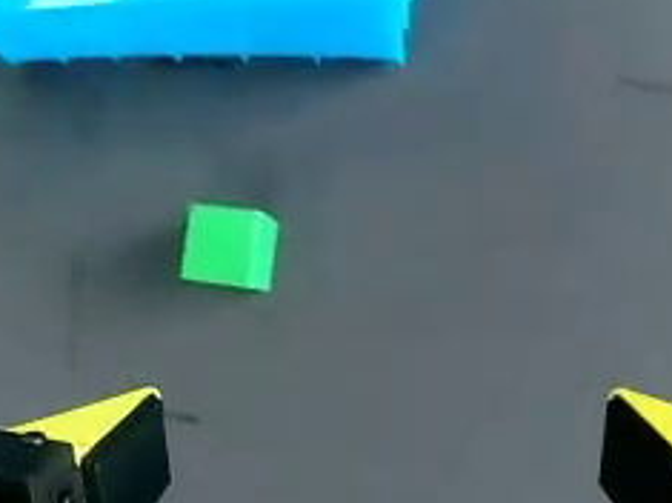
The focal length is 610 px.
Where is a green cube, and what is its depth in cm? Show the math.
Location: (230, 241)
Edge pixels: (225, 284), (235, 208)
Apparent size = √((235 - 225)² + (284 - 208)²) = 77 px
Physical size ≈ 3.0 cm
Depth = focal length · physical size / apparent size = 610 · 3.0 / 77 = 23.8 cm
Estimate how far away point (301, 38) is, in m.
0.245
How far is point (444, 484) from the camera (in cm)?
23.2
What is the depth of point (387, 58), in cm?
26.3
